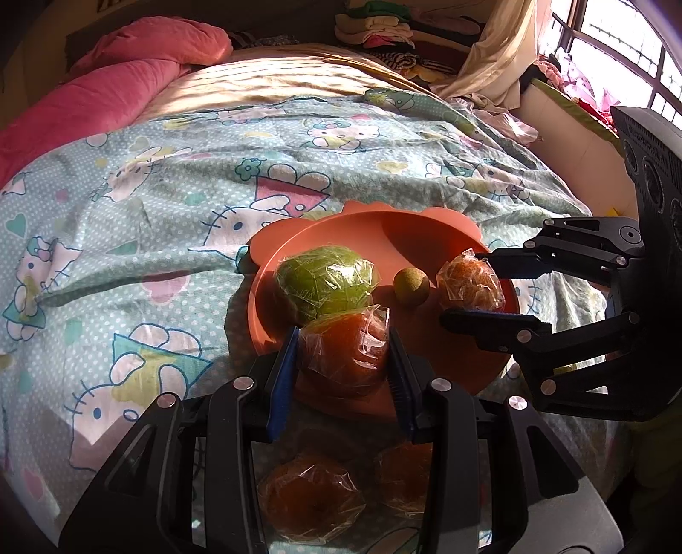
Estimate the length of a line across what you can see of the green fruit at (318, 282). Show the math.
True size ≈ 5.0 cm
Edges: (282, 294), (373, 266)
Size in pixels = sqrt((373 - 282)^2 + (294 - 266)^2) = 95 px
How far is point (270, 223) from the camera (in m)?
0.179
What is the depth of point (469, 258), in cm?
13.8
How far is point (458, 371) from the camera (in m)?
0.125
